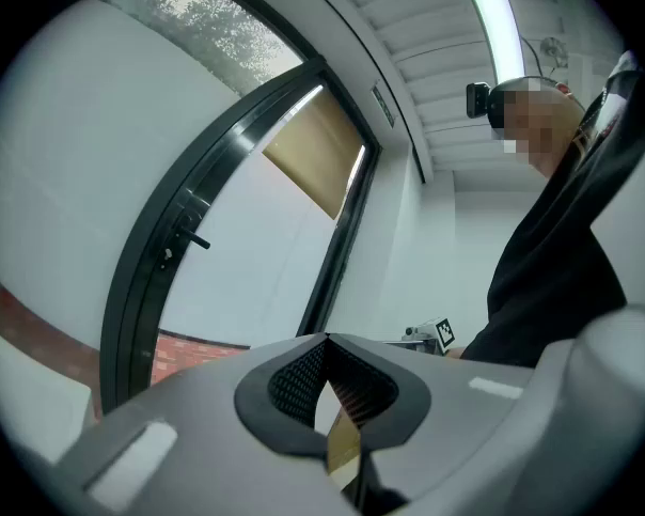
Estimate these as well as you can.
camera-to-handle at pixel (x=197, y=241) distance: 47.0 centimeters
distance from camera to the spot at pixel (x=466, y=238): 109.8 centimeters
the spot at pixel (x=387, y=149) z-depth: 119.8 centimeters
estimated depth of the spot at pixel (x=311, y=328): 87.6 centimeters
the spot at pixel (x=245, y=155) depth from viewpoint: 56.4 centimeters
the handle at pixel (x=197, y=241) to the spot at pixel (x=272, y=247) straight line: 31.9 centimeters
the spot at pixel (x=428, y=261) z distance from camera: 114.7 centimeters
